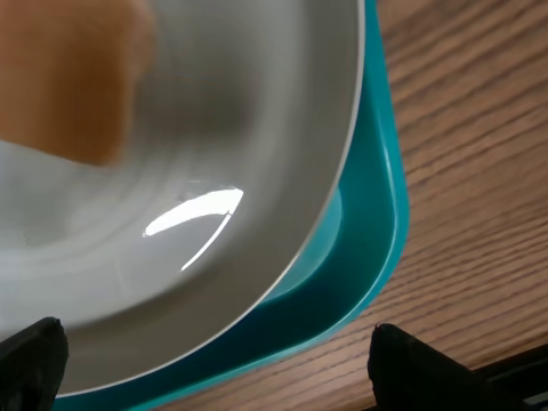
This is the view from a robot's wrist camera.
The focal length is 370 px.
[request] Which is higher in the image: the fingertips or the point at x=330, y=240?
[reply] The point at x=330, y=240 is higher in the image.
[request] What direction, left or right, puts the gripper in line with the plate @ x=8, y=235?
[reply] Left.
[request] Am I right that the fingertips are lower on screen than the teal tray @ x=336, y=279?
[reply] Yes.
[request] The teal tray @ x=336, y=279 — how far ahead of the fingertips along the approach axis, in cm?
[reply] 3.9 centimetres in the pointing direction.
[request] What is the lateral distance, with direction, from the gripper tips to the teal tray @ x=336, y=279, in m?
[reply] About 0.043 metres to the right, I think.
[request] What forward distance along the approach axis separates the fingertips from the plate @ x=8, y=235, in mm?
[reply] Approximately 28 millimetres.
